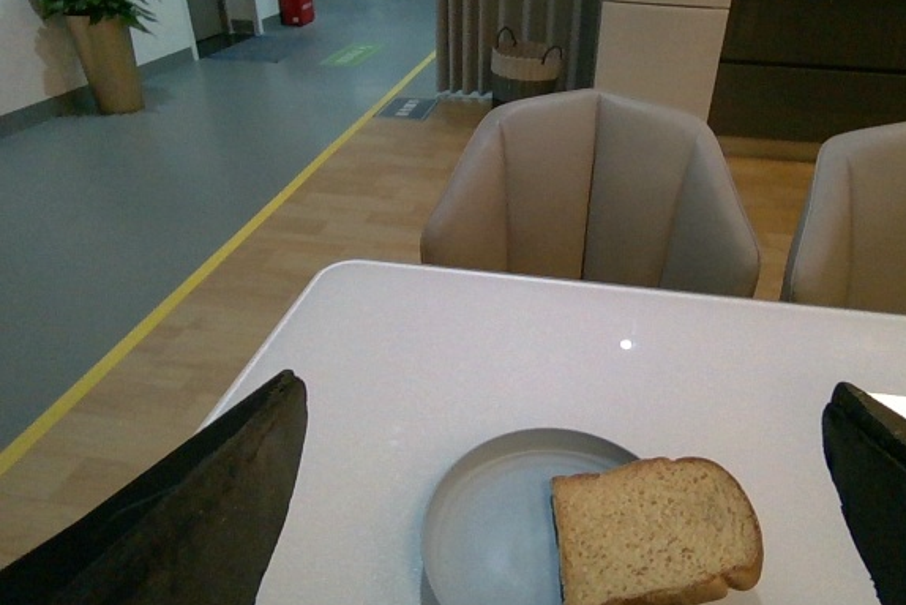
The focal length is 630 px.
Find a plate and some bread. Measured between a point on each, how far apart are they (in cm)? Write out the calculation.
Plate: at (490, 547), depth ~ 45.6 cm
Bread: at (657, 533), depth ~ 42.3 cm
Gap in the image plane ~ 11.6 cm
Depth gap = 45.6 - 42.3 = 3.3 cm
Straight-line distance = sqrt(gap in the image plane**2 + depth gap**2) = sqrt(11.6**2 + 3.3**2) = 12.1 cm
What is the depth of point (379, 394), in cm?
62.6
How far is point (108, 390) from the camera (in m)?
1.678
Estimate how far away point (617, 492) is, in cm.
46.0
